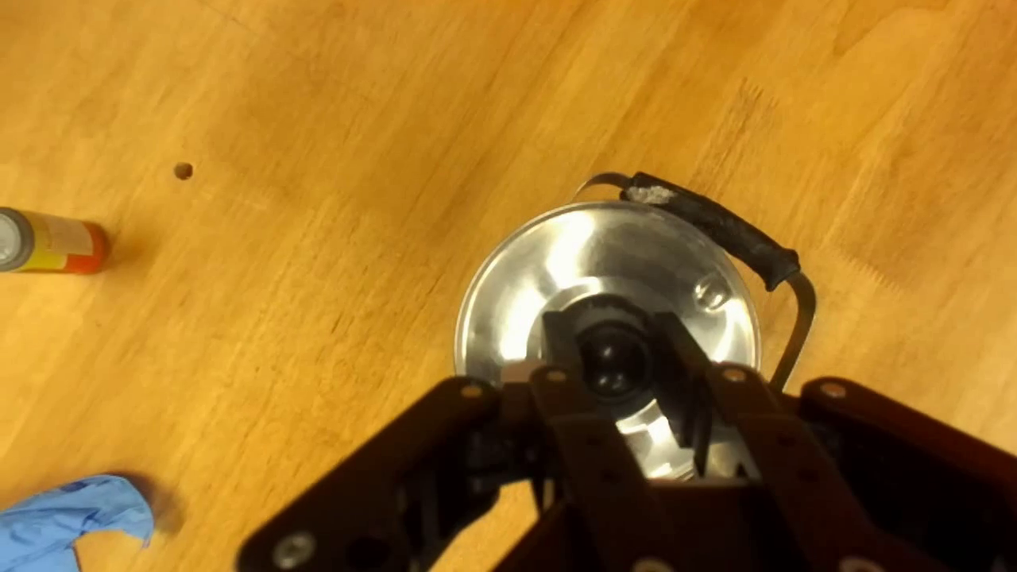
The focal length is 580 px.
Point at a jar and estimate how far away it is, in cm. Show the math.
Location: (51, 241)
Edge pixels: (54, 216), (54, 273)
Span in pixels = 273 − 216 = 57 px
Actual span ≈ 2.6 cm
Distance from the camera = focal length × actual span ÷ span in pixels = 580 × 2.6 ÷ 57 = 26.5 cm
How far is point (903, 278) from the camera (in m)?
0.298
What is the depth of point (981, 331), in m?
0.298
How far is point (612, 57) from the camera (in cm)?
29.6
